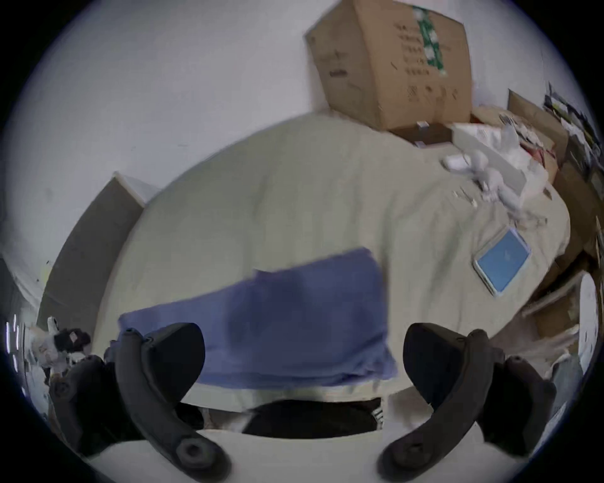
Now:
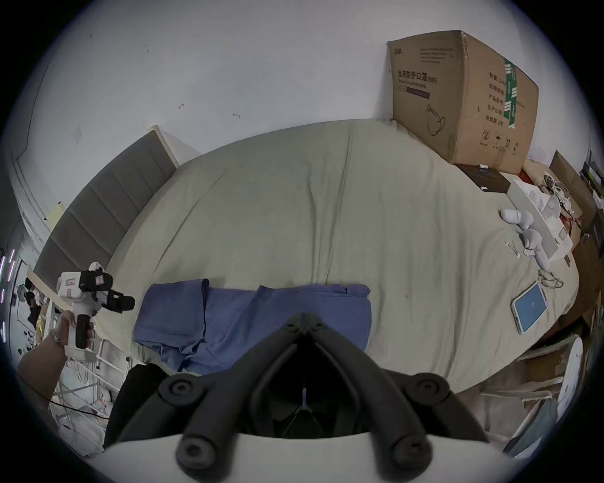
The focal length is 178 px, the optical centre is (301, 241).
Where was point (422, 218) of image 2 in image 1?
[338, 196]
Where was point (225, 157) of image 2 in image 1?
[178, 187]
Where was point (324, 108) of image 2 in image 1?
[259, 116]
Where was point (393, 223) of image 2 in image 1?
[304, 211]
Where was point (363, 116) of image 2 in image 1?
[300, 112]
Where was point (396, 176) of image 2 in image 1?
[316, 163]
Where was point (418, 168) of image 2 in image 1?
[343, 146]
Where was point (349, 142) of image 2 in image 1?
[278, 143]
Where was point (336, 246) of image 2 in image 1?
[251, 247]
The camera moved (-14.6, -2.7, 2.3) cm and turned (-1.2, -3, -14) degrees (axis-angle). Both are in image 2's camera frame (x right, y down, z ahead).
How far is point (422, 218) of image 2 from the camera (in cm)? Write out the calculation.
Same point in image 1: (338, 196)
Lens distortion: too large to triangulate
Depth ~ 32.5 cm
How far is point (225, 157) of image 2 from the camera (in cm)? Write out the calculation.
Same point in image 1: (178, 187)
Lens distortion: too large to triangulate
Depth ~ 80.9 cm
